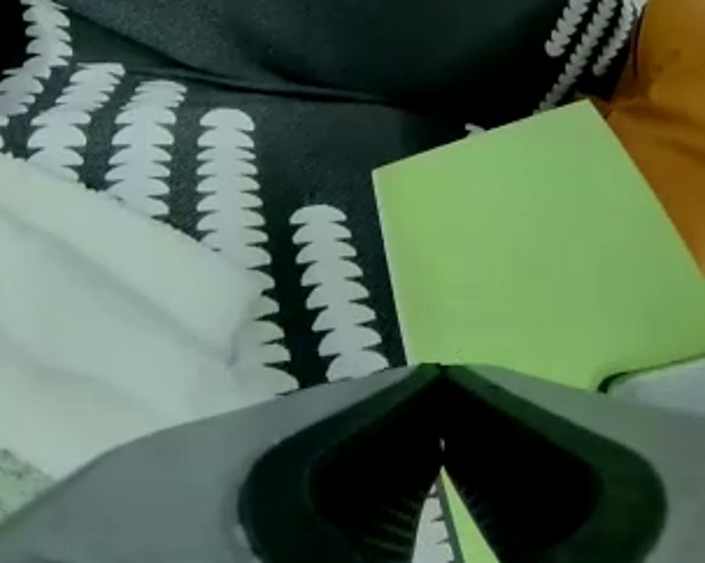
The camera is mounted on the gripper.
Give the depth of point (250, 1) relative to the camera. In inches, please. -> Depth: 10.1 in.
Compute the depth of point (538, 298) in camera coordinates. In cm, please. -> I'd say 15.8 cm.
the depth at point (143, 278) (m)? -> Somewhere near 0.204 m.
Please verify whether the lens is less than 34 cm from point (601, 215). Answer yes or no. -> yes
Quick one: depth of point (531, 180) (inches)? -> The depth is 7.1 in.
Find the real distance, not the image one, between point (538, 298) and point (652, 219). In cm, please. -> I'd say 8.1 cm.
